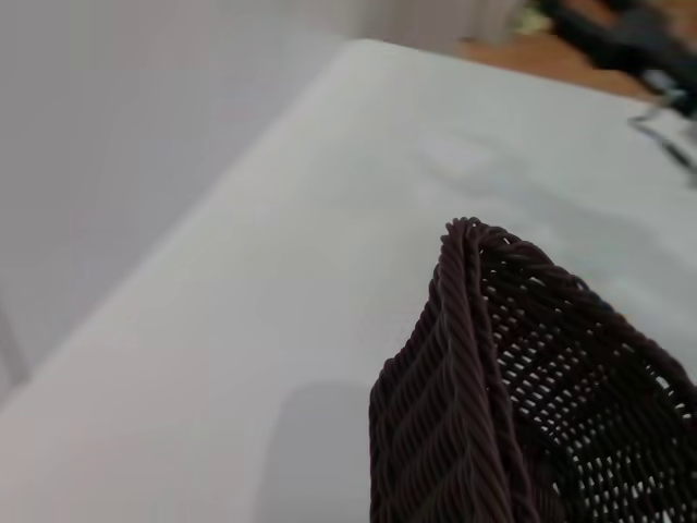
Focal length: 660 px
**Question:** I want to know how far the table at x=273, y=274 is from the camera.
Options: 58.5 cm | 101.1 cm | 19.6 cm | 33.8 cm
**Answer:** 58.5 cm

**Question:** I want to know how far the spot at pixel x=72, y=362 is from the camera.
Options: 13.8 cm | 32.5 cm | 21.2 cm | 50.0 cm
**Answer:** 50.0 cm

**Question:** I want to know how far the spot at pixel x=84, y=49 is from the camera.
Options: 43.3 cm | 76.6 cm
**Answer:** 43.3 cm

